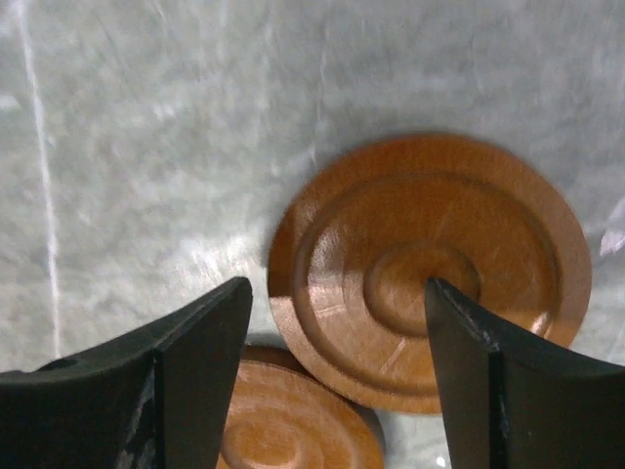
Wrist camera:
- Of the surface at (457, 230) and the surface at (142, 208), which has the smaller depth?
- the surface at (457, 230)
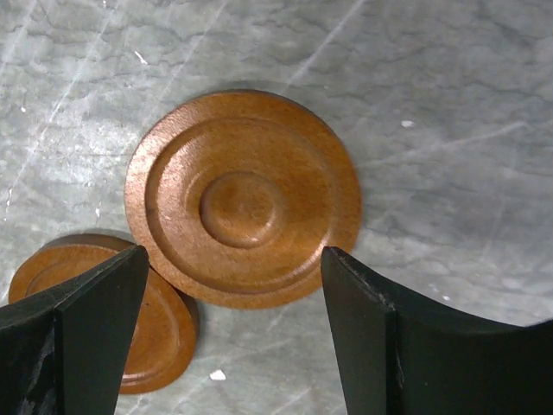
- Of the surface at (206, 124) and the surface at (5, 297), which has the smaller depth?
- the surface at (206, 124)
